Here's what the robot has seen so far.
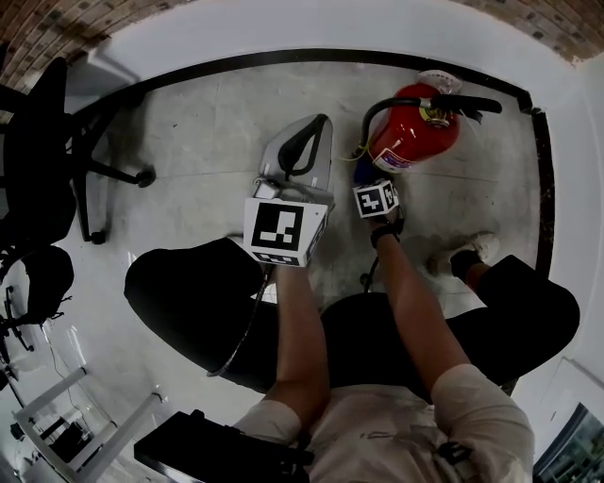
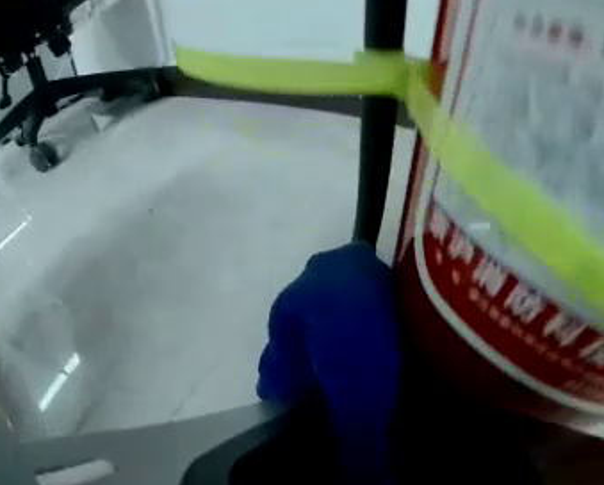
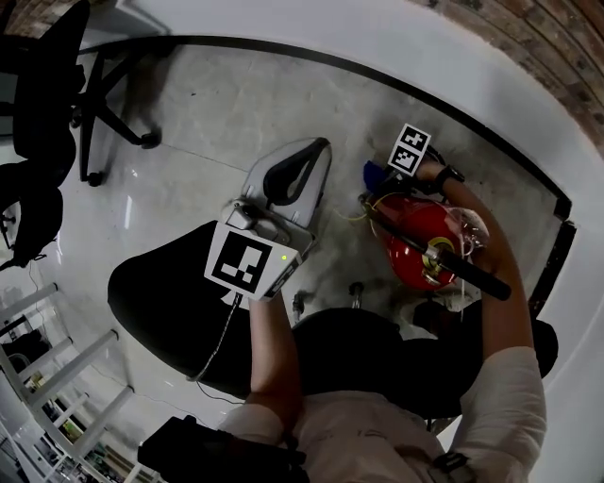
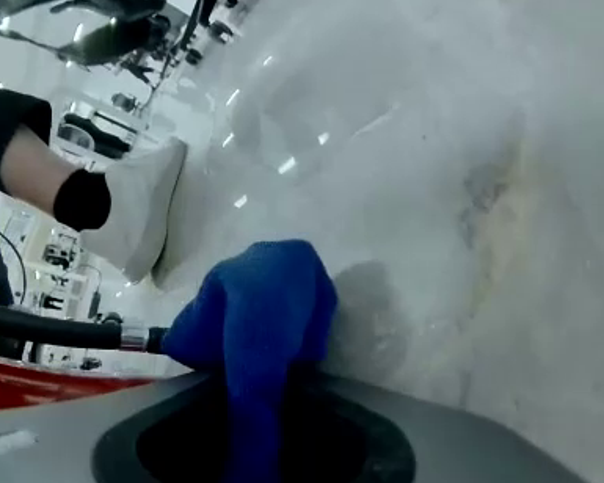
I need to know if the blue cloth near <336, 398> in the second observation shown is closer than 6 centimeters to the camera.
No.
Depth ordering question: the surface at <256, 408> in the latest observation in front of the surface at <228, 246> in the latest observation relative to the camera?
Yes.
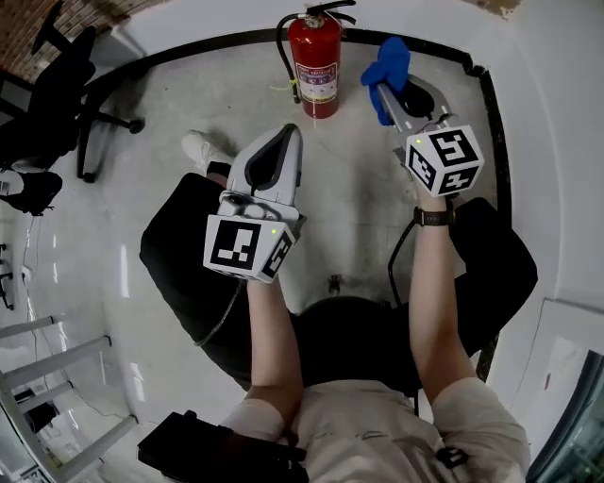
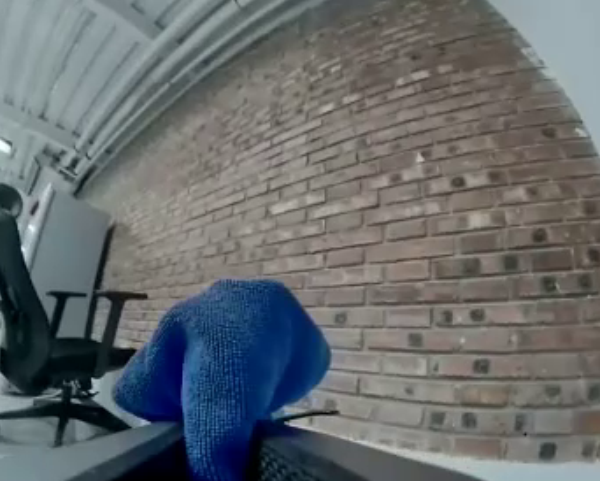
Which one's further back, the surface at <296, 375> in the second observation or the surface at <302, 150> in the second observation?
The surface at <302, 150> in the second observation.
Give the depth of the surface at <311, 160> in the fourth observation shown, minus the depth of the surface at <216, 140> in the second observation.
-34.0 centimeters.
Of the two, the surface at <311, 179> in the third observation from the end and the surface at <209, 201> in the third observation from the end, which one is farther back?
The surface at <209, 201> in the third observation from the end.
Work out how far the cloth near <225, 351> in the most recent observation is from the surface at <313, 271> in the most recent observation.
76.0 centimeters.
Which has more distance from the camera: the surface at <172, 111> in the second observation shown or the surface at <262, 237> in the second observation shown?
The surface at <172, 111> in the second observation shown.
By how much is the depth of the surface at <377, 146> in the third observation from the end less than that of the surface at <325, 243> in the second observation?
14.4 centimeters.
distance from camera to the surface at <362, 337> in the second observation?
8.7 centimeters.
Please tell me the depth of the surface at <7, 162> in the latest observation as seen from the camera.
244.2 centimeters.
